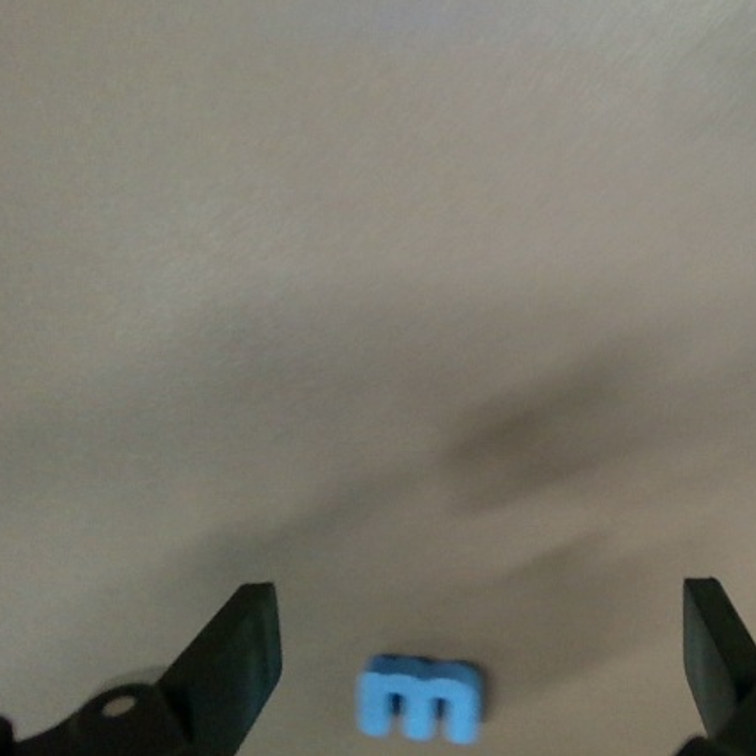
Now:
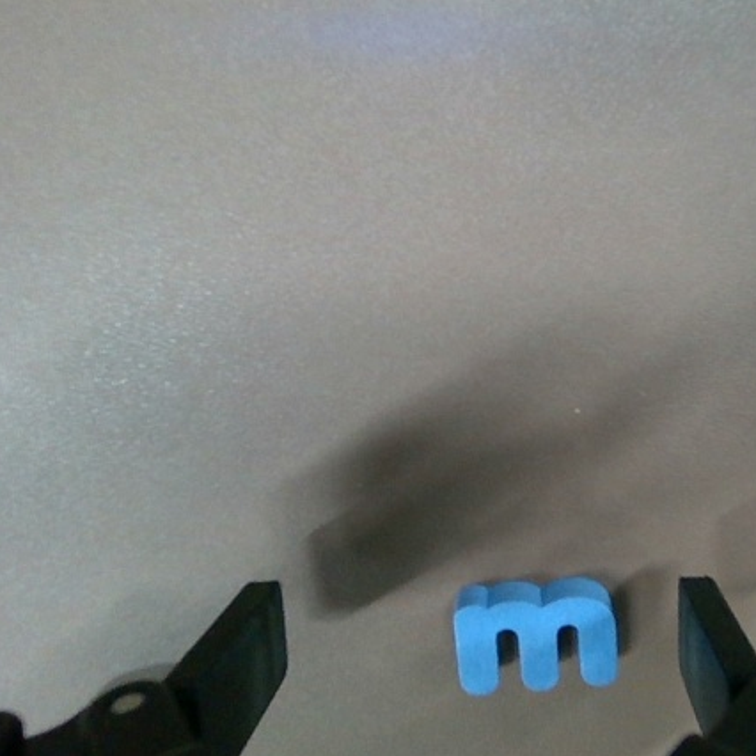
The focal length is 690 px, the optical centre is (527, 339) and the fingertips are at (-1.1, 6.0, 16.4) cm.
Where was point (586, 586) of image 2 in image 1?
[460, 671]
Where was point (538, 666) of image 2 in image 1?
[417, 724]
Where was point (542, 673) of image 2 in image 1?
[419, 729]
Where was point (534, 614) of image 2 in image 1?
[418, 685]
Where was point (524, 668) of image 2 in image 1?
[406, 724]
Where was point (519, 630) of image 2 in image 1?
[405, 695]
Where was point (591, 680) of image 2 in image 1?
[457, 739]
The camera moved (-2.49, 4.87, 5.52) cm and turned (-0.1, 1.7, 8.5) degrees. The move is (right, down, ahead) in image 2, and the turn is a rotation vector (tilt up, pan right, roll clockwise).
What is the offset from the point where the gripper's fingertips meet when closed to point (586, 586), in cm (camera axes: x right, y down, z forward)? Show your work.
Same point in image 1: (460, 671)
Lens distortion: small
Without the rotation = (460, 671) rotated by (0.1, -1.7, -8.5) degrees = (489, 678)
Disparity in x = 489 - 586 = -97 px
Pixels from centre = 489 - 527 = -38 px
Depth = (focal length * move right - pixels from centre * move ahead) / disparity = (690 * (-2.49) - (-38) * 5.52) / (-97) = (-1718.1 - (-209.76)) / (-97) = -1508.34 / (-97) = 15.5 cm
Right of the camera = (x - centre x) * depth / focal length = (586 - 527) * 15.5 / 690 = 1.3 cm
Down from the camera = (y - centre y) * depth / focal length = (586 - 339) * 15.5 / 690 = 5.5 cm
From the fingertips = (right, down, depth) - fingertips = (1.3, 5.5, 15.5) - (-1.1, 6.0, 16.4) = (2.4, -0.5, -0.9) cm
Between the fingers? maybe
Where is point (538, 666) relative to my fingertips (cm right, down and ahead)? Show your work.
Same point in image 1: (417, 724)
Lens distortion: small
Without the rotation = (417, 724) rotated by (0.1, -1.7, -8.5) degrees = (454, 738)
Disparity in x = 454 - 538 = -84 px
Pixels from centre = 454 - 527 = -73 px
Depth = (focal length * move right - pixels from centre * move ahead) / disparity = (690 * (-2.49) - (-73) * 5.52) / (-84) = (-1718.1 - (-402.96)) / (-84) = -1315.14 / (-84) = 15.7 cm
Right of the camera = (x - centre x) * depth / focal length = (538 - 527) * 15.7 / 690 = 0.3 cm
Down from the camera = (y - centre y) * depth / focal length = (666 - 339) * 15.7 / 690 = 7.4 cm
From the fingertips = (right, down, depth) - fingertips = (0.3, 7.4, 15.7) - (-1.1, 6.0, 16.4) = (1.4, 1.4, -0.7) cm
Between the fingers? maybe
